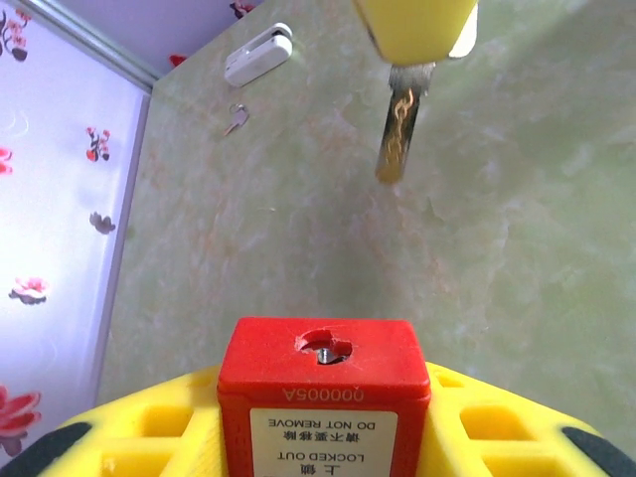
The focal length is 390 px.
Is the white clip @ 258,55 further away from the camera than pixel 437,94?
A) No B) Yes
B)
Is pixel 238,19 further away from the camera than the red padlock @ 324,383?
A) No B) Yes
B)
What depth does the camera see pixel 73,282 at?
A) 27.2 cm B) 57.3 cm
B)
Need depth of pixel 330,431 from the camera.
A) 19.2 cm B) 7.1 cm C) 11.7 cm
B)
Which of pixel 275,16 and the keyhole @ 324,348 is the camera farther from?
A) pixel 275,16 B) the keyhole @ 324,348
A)
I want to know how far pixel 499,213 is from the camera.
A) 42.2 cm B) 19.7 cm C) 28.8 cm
C)
